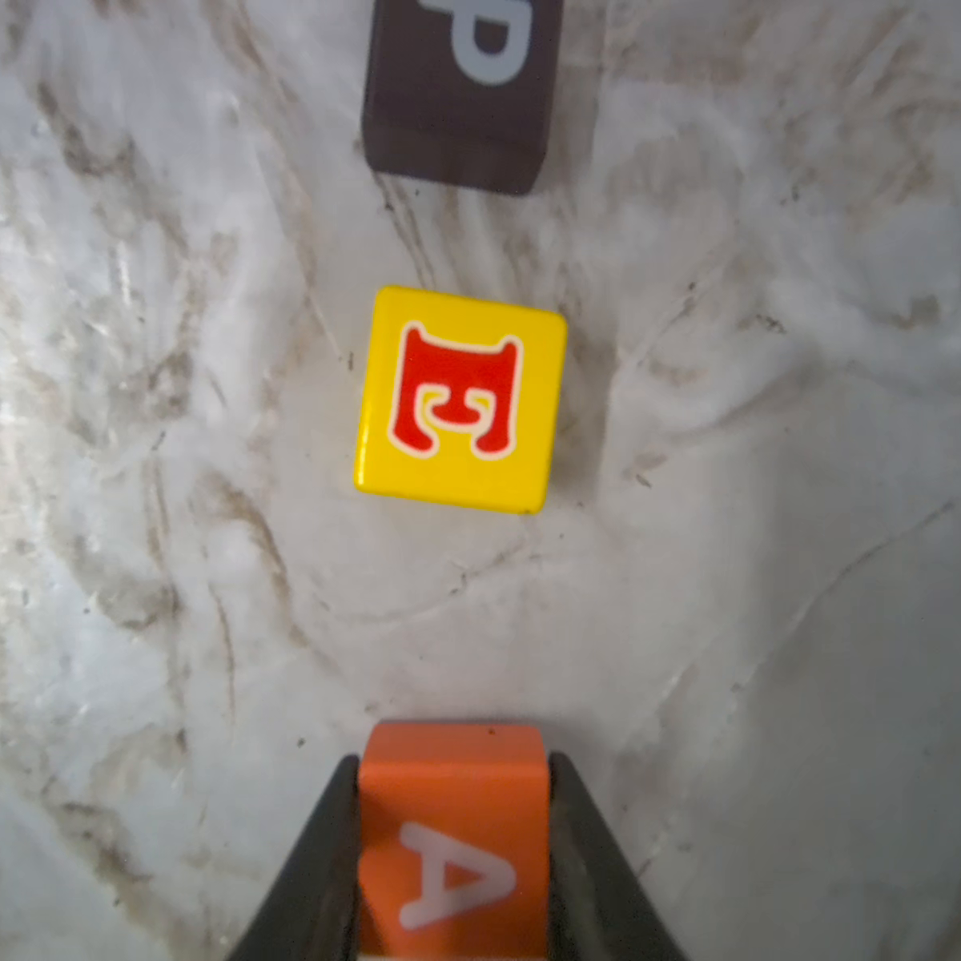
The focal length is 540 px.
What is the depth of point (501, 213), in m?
0.10
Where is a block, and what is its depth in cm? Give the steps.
Position in the image: (463, 375)
Edge pixels: (364, 388), (556, 413)
Size in the image = √((556 − 364)² + (413 − 388)²) = 194 px
Real size ≈ 2.8 cm
Distance from the camera = focal length × real size ÷ size in the image = 540 × 2.8 ÷ 194 = 7.8 cm
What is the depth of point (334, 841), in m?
0.07
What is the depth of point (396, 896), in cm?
8.3
